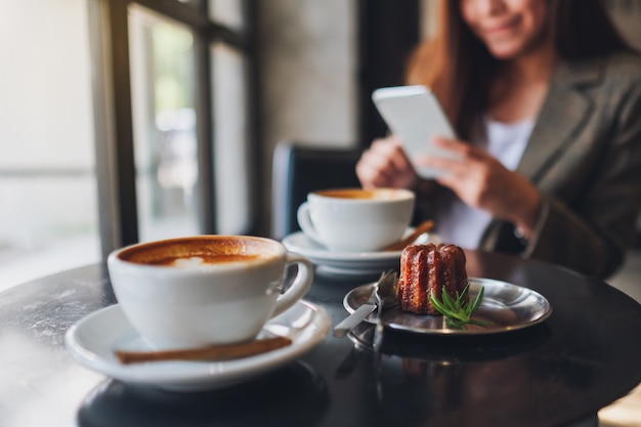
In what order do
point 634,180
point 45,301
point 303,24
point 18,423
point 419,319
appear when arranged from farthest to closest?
1. point 303,24
2. point 634,180
3. point 45,301
4. point 419,319
5. point 18,423

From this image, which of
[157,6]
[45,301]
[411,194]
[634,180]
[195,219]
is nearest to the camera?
[45,301]

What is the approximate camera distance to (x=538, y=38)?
56.6 inches

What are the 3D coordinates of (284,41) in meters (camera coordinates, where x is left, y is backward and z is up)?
(0.15, -2.47, 0.69)

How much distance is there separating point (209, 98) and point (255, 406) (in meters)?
1.75

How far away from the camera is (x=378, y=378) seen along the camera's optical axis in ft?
1.39

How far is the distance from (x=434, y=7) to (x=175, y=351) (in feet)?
8.30

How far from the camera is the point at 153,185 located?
1.87 meters

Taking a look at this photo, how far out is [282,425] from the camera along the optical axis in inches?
14.1

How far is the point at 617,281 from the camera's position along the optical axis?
2.71m

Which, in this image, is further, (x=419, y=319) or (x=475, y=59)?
(x=475, y=59)

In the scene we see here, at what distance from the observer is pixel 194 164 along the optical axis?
2014mm

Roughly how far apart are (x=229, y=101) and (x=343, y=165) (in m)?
1.08

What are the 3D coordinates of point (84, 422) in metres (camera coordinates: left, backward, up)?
(0.14, -0.36, -0.12)

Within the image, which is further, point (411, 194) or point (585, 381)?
point (411, 194)

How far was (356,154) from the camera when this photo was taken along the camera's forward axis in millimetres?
1419

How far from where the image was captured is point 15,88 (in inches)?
48.2

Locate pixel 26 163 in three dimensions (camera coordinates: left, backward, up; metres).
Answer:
(0.62, -1.30, 0.11)

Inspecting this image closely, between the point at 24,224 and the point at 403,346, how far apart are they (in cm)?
113

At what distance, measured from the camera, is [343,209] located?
0.74m

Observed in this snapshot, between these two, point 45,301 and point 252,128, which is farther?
point 252,128

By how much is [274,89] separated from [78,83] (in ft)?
3.97

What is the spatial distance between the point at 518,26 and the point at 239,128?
1.31m
